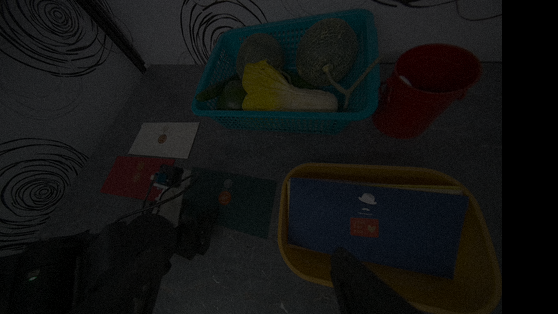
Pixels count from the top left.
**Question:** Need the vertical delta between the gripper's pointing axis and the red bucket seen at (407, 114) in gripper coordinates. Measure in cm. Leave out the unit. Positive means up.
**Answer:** 1.6

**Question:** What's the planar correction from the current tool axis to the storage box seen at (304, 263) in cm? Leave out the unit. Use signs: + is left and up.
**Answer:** -9.2, -18.3

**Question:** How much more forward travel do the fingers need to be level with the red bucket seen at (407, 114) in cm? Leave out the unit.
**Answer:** 22.8

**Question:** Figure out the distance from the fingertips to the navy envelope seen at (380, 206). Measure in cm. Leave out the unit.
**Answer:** 25.2

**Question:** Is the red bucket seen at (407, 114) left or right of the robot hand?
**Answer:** right

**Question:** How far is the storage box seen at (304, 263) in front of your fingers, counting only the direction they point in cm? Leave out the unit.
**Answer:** 12.0

